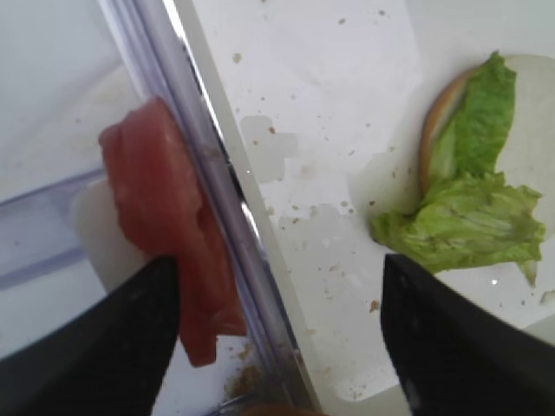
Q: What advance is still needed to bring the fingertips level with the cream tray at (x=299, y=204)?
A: 7.7 cm.
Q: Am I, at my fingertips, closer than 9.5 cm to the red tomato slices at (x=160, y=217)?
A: Yes.
